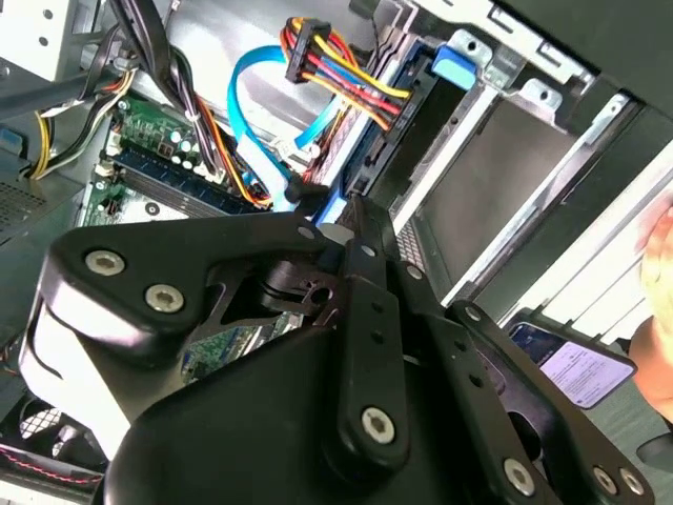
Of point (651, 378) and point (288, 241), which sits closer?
point (288, 241)

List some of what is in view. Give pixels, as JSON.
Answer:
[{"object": "pale blue data cable", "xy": [235, 101]}]

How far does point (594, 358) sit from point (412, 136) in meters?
0.381

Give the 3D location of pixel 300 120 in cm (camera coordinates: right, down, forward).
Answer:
(-2.7, -10.1, 32.4)

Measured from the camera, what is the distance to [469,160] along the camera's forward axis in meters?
0.303

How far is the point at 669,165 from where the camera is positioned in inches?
13.30

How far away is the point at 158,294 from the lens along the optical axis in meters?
0.071

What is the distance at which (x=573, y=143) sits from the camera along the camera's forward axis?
0.167 m

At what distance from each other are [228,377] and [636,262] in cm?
43.2

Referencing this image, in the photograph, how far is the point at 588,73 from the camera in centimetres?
15.0

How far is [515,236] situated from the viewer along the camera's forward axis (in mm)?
183

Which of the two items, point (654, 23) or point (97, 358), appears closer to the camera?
point (97, 358)

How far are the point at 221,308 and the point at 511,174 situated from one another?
7.67 inches

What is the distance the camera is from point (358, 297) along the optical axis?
9.3 cm

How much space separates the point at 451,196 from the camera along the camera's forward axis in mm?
305

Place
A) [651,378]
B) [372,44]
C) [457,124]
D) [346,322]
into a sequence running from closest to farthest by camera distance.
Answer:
[346,322] → [457,124] → [372,44] → [651,378]

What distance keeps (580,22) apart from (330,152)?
128 mm

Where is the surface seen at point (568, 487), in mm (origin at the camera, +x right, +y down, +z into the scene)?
(46, 47, 81)
